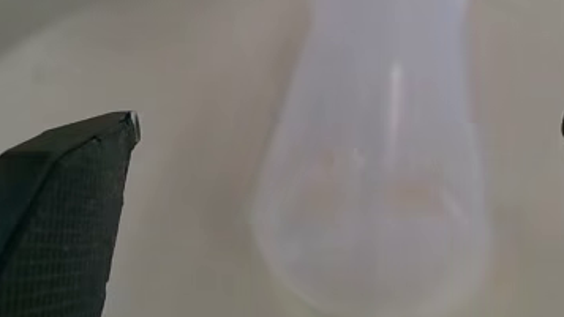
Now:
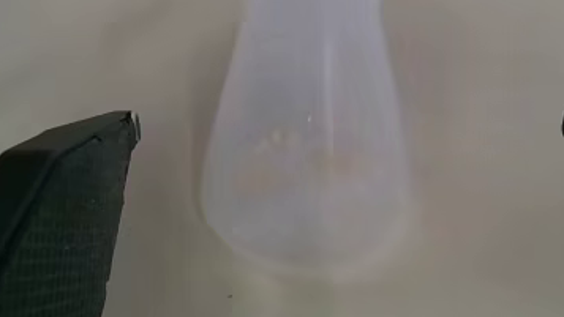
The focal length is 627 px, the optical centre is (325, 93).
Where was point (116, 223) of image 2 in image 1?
on the gripper
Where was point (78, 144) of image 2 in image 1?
on the gripper
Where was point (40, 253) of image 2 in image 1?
on the gripper
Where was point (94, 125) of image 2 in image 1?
on the gripper
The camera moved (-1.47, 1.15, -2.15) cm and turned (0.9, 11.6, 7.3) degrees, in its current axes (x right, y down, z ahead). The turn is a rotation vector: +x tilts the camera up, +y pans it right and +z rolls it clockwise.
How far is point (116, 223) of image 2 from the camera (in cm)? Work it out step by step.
Same point in image 1: it moves with the camera, so can't triangulate
Depth by eye ~ 9.2 cm
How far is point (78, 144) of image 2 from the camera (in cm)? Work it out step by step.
Same point in image 1: it moves with the camera, so can't triangulate
Depth by eye ~ 7.9 cm
